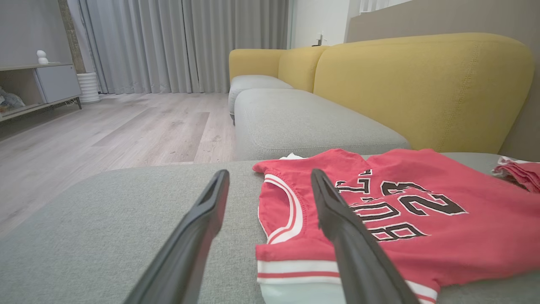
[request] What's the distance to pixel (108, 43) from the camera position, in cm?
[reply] 289.8 centimetres
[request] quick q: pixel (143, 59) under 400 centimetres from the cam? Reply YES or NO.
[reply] YES
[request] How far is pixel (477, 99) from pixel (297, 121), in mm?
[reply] 533 millimetres
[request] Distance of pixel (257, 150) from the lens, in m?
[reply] 0.610 metres
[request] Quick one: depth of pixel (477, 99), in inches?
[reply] 22.4 inches
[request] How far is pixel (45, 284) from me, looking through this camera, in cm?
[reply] 18.1 centimetres
